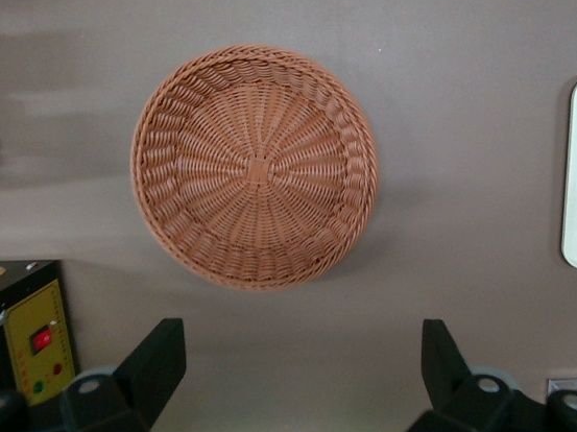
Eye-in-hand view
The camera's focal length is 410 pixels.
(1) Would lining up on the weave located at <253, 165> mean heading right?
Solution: no
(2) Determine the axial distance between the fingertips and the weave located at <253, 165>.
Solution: about 36.4 centimetres
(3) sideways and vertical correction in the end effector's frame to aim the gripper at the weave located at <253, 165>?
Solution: left: 9.2 centimetres, up: 3.2 centimetres
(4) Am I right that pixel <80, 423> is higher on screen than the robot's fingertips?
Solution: no
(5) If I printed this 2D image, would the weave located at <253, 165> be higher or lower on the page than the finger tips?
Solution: higher
